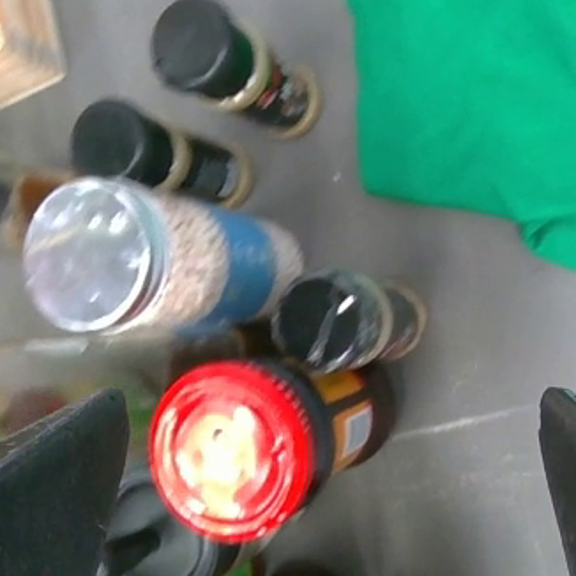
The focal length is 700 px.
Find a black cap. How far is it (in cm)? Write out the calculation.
Location: (202, 55)
Edges: (152, 47), (251, 47)
Apparent span = 251 − 152 = 99 px
Real span ≈ 4.2 cm
Distance = focal length × real span ÷ apparent span = 700 × 4.2 ÷ 99 = 29.7 cm
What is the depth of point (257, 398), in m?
0.251
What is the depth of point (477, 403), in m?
0.360
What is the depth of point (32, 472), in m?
0.106
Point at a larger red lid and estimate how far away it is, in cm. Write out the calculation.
Location: (230, 435)
Edges: (232, 363), (232, 541)
Apparent span = 541 − 363 = 178 px
Real span ≈ 6.6 cm
Distance = focal length × real span ÷ apparent span = 700 × 6.6 ÷ 178 = 26.0 cm
